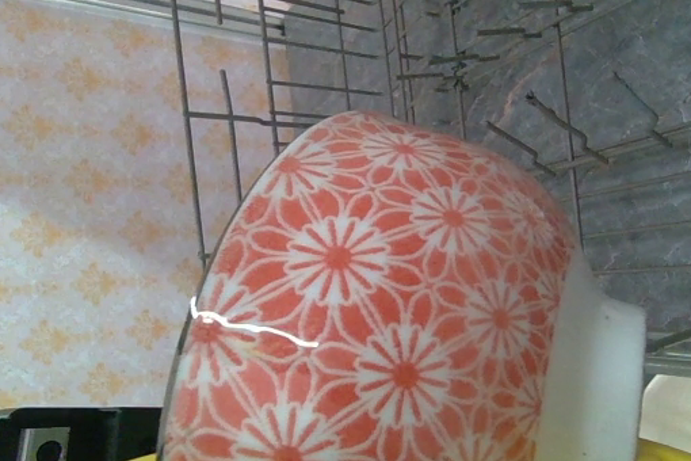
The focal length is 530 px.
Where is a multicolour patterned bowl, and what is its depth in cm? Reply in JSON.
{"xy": [401, 416], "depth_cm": 6.7}
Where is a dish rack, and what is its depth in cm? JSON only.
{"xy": [613, 67], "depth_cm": 38.1}
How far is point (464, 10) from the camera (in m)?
0.501
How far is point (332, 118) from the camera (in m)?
0.089
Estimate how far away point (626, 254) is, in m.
0.384
